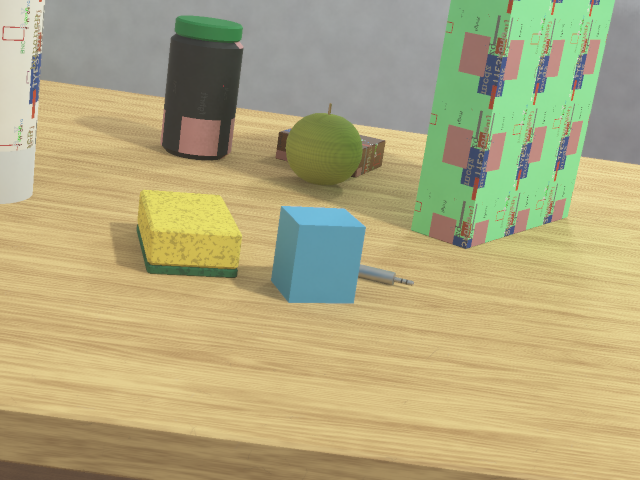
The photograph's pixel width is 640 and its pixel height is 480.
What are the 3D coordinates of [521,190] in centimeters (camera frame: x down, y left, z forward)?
(-4.2, -16.9, 89.1)

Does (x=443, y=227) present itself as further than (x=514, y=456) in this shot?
Yes

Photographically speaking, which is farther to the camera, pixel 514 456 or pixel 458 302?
pixel 458 302

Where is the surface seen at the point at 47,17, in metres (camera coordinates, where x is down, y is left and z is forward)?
(-0.864, 1.058, 4.126)

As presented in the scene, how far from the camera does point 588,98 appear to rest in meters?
0.946

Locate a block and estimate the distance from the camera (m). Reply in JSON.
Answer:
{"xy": [317, 255], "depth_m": 0.669}

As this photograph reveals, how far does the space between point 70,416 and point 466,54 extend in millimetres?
454

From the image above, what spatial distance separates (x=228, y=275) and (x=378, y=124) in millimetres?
3333

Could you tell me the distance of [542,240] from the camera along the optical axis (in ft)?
2.953

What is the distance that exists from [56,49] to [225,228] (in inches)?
144.19

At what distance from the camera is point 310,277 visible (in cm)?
67.2

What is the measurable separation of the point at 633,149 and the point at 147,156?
314.1cm

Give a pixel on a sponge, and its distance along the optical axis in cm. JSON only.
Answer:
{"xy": [187, 234], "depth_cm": 68.4}

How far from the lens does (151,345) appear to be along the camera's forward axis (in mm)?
581

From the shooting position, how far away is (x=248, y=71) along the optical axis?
4.031 meters

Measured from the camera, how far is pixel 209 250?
69.1 centimetres

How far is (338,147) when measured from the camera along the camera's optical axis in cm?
93.8

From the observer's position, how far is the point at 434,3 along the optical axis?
3834 millimetres

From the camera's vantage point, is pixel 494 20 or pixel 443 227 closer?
pixel 494 20
